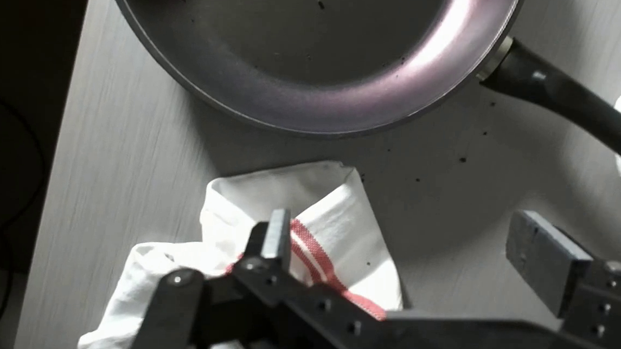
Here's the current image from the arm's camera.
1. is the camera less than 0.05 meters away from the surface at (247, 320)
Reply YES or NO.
NO
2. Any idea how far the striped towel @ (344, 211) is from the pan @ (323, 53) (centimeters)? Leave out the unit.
13.5
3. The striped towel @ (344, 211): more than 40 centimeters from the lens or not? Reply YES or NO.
NO
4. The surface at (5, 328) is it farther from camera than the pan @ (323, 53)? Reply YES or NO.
YES
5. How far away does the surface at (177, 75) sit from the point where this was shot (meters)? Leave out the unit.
0.283
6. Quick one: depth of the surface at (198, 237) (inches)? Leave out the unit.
14.2
